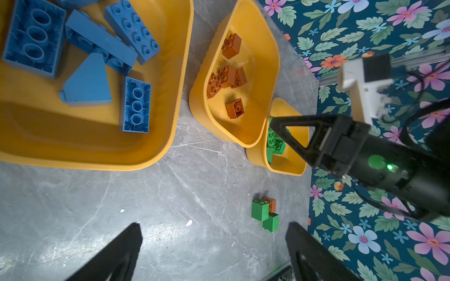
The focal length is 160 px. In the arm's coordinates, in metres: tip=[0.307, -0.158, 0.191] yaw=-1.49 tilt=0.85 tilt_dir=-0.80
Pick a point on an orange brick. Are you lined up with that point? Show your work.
Orange brick: pixel (272, 202)
Where the gripper would land, going straight down: (132, 184)
Gap right in the picture ≈ 0.334 m
Gap up in the picture ≈ -0.089 m
Picture right, in the arm's axes = (cos(yaw), sin(yaw)) = (cos(-1.49), sin(-1.49)) = (0.081, -0.997)
Picture up, in the arm's axes = (-sin(yaw), cos(yaw)) = (0.997, 0.081)
Move = gap right × picture right + gap up × picture up = 0.334 × (0.081, -0.997) + (-0.089) × (0.997, 0.081) = (-0.062, -0.340) m
Target = tip + move = (0.307, -0.158) + (-0.062, -0.340) = (0.245, -0.498) m
Distance to move = √((-0.062)² + (-0.340)²) = 0.346 m
Lined up (within 0.02 m)? 0.346 ≥ 0.02, so no
